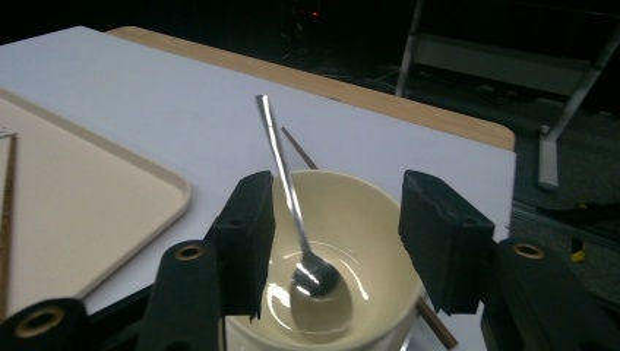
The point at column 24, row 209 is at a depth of 272 millimeters.
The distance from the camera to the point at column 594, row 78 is 1277 millimeters.
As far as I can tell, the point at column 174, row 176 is 295 millimeters from the camera.
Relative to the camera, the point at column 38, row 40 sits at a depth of 576 millimeters.
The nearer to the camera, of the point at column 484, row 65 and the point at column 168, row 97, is the point at column 168, row 97.
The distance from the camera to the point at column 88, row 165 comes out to 316 millimeters.
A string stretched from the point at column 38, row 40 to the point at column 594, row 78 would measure 1795 millimeters.
